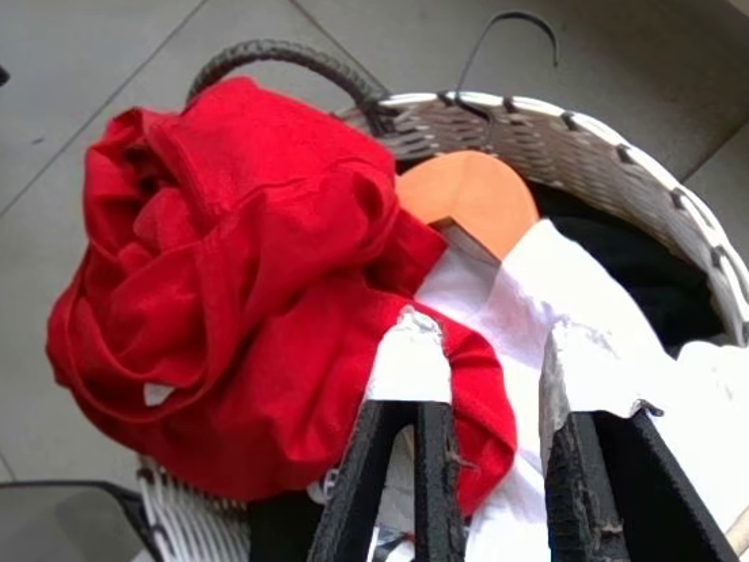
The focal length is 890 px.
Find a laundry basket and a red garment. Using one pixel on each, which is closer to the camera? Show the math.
Laundry basket: at (570, 155), depth ≈ 49.0 cm
Red garment: at (262, 257), depth ≈ 41.7 cm
Depths: 41.7 < 49.0
Answer: red garment
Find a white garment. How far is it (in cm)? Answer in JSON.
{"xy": [738, 420], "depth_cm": 38.1}
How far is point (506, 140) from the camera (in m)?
0.51
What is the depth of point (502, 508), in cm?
42.3
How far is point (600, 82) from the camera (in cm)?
83.4
